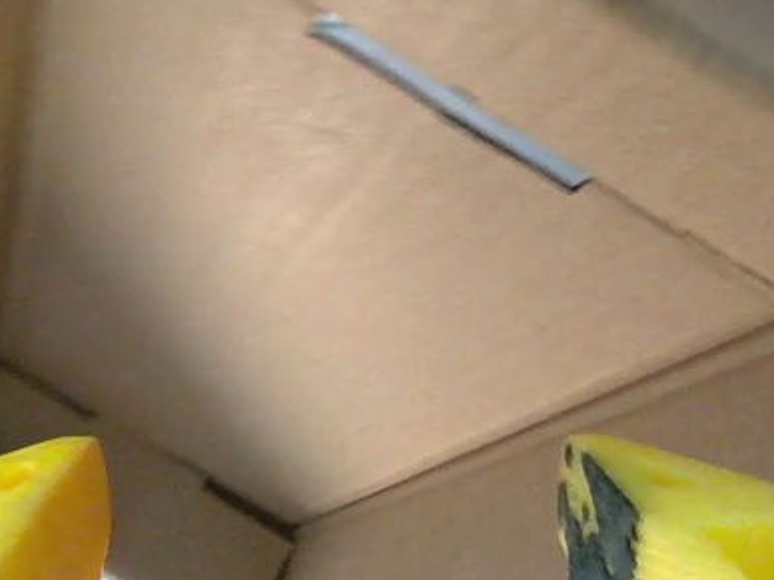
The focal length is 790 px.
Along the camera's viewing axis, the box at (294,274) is 0.204 meters out.
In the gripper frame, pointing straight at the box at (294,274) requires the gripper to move down.
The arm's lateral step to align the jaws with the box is 0.008 meters left.
